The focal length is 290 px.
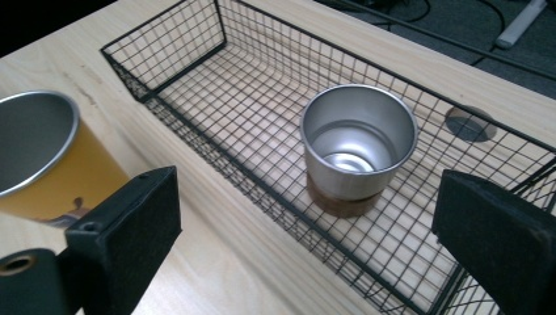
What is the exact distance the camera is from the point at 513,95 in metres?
0.308

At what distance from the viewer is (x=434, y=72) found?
0.335 metres

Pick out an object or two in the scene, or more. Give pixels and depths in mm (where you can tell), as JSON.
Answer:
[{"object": "yellow cup", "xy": [41, 158]}, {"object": "black wire basket", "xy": [198, 59]}, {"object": "silver metal cup", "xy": [357, 147], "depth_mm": 260}]

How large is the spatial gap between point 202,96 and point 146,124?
72 millimetres

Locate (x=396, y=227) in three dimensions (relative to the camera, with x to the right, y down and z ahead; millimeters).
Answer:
(100, 58, 238)

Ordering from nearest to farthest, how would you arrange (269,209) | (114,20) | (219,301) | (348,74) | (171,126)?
(219,301) → (269,209) → (171,126) → (348,74) → (114,20)

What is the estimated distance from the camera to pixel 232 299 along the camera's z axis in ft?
0.717

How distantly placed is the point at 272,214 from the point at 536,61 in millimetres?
1581

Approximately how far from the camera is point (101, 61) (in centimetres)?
39.4

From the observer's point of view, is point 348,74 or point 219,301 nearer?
point 219,301

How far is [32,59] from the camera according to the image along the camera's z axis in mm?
407

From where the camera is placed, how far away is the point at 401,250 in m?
0.228

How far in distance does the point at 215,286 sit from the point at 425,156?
0.223 meters

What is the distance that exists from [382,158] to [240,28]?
0.934 feet

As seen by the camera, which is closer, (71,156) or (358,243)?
(71,156)

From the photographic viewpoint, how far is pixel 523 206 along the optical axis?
0.215 ft

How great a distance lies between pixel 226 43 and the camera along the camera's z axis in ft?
1.275

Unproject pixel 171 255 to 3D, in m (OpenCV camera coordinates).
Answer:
(-0.090, 0.082, 0.241)
